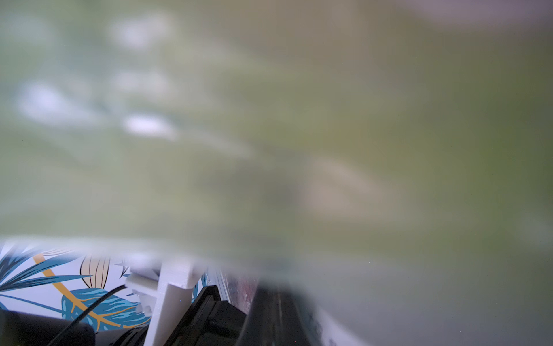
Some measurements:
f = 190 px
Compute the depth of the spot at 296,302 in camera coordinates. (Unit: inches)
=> 4.2 inches
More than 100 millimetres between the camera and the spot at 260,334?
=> No
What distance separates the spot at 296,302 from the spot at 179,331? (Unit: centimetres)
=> 10.4 centimetres
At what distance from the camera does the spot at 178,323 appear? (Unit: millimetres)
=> 148 millimetres
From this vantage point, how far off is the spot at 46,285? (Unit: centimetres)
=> 45.3 centimetres
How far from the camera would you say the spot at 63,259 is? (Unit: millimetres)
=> 448 millimetres
